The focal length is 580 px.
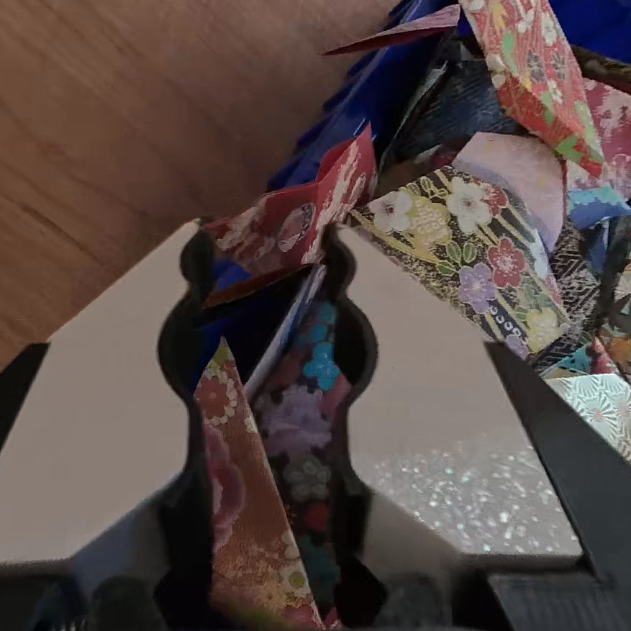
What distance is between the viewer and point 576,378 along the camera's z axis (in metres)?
0.230

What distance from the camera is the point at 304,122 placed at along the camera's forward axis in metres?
0.317

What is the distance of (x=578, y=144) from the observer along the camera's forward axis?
0.266 m

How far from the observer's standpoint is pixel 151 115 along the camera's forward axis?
10.52 inches

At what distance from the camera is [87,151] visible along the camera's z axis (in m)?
0.248

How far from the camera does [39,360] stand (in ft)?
0.292

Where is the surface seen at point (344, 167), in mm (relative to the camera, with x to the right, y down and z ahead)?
(8, -45, 169)

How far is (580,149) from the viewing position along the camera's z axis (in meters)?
0.268

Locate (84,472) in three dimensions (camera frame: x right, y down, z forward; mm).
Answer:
(-29, 19, 73)

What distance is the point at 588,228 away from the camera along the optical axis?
0.315 meters

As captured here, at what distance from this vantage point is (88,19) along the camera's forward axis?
256mm
